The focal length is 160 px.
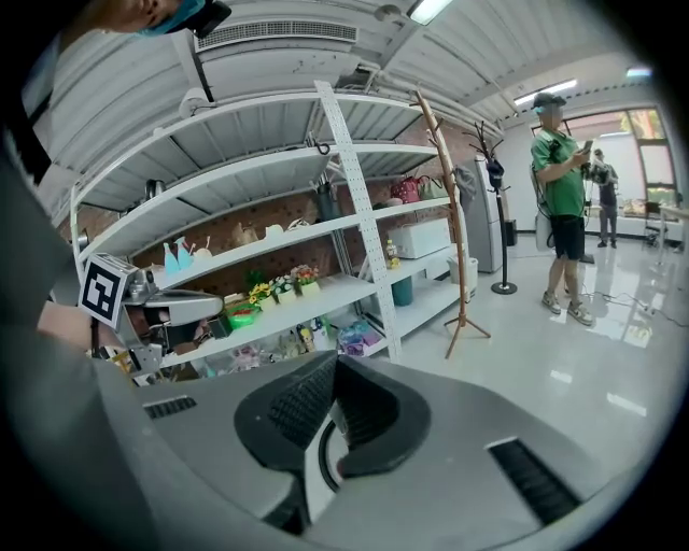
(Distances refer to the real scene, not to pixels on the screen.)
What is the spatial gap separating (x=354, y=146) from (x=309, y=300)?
3.201ft

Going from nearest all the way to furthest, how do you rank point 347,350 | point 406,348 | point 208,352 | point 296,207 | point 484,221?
1. point 208,352
2. point 347,350
3. point 406,348
4. point 296,207
5. point 484,221

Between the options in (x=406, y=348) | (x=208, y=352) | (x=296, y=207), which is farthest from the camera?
(x=296, y=207)

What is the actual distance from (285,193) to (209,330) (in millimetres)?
1156

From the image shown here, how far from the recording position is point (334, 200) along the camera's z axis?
806 millimetres

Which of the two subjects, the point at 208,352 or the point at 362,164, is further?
the point at 362,164

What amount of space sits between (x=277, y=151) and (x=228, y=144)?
417mm

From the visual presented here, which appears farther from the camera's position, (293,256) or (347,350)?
(293,256)

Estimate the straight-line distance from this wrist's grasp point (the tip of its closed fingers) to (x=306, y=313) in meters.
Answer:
0.787

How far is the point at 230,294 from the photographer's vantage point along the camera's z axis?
1270 mm

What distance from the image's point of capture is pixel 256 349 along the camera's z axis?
1197mm

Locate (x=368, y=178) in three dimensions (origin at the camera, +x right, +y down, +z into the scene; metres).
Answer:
(0.268, -0.964, 1.455)

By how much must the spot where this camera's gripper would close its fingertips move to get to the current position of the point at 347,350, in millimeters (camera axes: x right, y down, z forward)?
(45, 459, 946)

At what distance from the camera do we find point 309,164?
0.838 meters

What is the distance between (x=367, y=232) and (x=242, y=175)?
76.4 centimetres

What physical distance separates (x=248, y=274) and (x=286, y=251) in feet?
1.395

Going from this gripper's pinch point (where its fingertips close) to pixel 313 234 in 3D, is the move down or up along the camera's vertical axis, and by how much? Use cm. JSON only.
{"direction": "up", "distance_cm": 26.3}

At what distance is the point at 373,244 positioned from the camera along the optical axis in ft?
3.029

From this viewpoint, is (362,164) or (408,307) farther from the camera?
(408,307)

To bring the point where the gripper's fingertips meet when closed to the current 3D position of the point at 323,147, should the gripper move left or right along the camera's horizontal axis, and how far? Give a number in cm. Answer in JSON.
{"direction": "left", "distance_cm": 8.9}

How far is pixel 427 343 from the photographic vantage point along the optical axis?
111.2 centimetres

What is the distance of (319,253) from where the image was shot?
148.8cm

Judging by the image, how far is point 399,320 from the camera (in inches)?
48.45

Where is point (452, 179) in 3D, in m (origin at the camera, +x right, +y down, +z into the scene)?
(0.639, -0.555, 0.747)

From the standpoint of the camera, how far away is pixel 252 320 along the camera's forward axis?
0.861 metres

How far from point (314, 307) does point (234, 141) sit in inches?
51.63

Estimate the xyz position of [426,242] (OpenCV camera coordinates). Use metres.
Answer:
(0.662, -0.256, 1.166)
